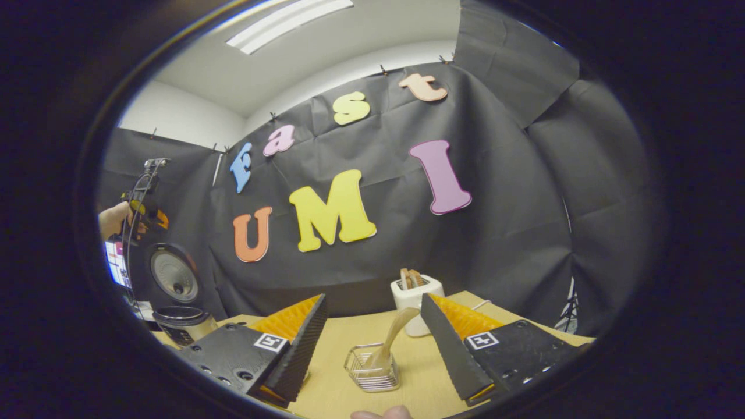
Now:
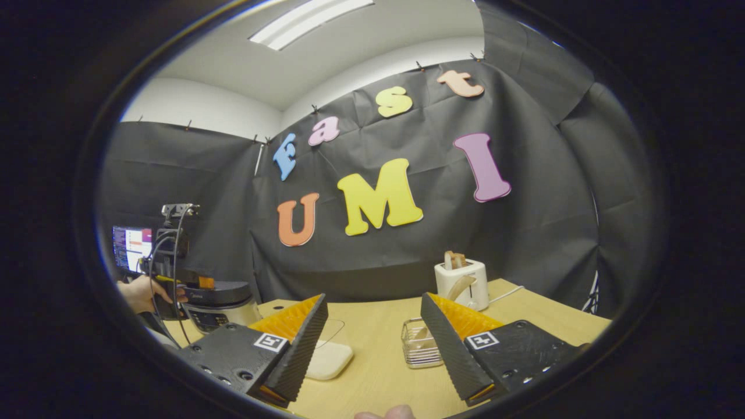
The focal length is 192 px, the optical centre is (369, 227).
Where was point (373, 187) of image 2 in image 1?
[325, 201]
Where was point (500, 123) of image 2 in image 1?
[462, 128]
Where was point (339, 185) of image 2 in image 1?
[290, 199]
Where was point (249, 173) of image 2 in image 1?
[208, 184]
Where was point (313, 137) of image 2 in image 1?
[268, 147]
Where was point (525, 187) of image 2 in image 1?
[488, 196]
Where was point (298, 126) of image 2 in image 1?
[256, 135]
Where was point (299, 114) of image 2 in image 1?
[259, 122]
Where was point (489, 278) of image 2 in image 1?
[449, 294]
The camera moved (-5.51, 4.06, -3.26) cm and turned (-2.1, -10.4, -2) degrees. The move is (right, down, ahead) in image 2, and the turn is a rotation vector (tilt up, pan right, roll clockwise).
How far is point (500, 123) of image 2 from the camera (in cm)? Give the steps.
In image 1: (462, 128)
Lens distortion: too large to triangulate
Depth by eye ≈ 54.3 cm
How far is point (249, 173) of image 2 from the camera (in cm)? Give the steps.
In image 1: (208, 184)
Lens distortion: too large to triangulate
Depth by eye ≈ 123.9 cm
